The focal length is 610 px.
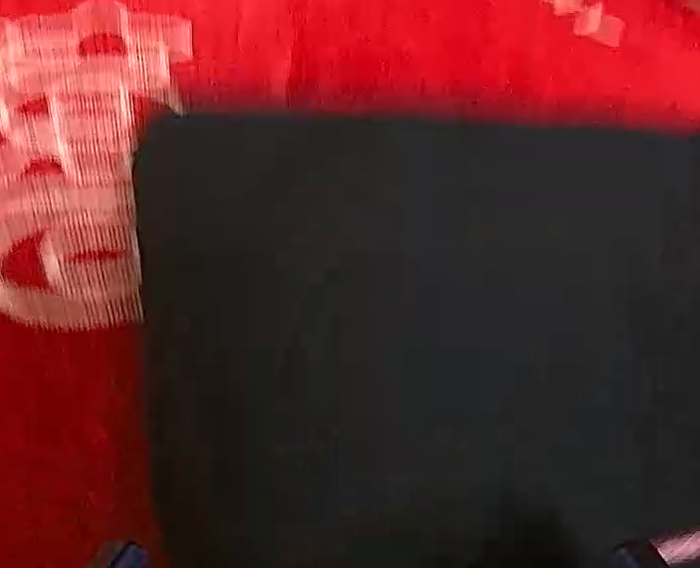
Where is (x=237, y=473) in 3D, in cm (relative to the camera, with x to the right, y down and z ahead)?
(-2.5, 4.1, 12.8)

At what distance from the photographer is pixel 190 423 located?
0.448 feet

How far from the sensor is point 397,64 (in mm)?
299

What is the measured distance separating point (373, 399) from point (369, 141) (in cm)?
7.5

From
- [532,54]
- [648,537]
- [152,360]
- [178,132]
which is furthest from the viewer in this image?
[532,54]

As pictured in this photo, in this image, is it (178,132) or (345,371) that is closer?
(345,371)

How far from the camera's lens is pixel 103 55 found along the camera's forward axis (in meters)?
0.254

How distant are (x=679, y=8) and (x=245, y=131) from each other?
0.436 meters

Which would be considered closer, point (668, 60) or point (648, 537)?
point (648, 537)

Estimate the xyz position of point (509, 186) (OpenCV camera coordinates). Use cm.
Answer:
(4.4, -2.8, 16.6)

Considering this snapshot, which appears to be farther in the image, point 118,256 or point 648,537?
point 118,256

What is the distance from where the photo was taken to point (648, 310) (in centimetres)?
15.4

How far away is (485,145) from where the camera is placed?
0.173m

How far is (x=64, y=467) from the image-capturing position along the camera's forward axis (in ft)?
0.509

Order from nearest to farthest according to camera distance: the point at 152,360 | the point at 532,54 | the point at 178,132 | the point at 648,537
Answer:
the point at 648,537
the point at 152,360
the point at 178,132
the point at 532,54

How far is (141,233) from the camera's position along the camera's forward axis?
0.165 m

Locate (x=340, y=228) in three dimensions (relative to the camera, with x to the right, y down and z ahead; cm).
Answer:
(-0.3, -1.4, 15.5)

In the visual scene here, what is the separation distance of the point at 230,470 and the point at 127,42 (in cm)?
22.3

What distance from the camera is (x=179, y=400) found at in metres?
0.140

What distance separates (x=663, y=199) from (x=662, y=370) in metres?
0.057

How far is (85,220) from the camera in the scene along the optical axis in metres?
0.199

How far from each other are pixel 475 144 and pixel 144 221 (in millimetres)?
96

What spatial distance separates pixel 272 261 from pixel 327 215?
19mm
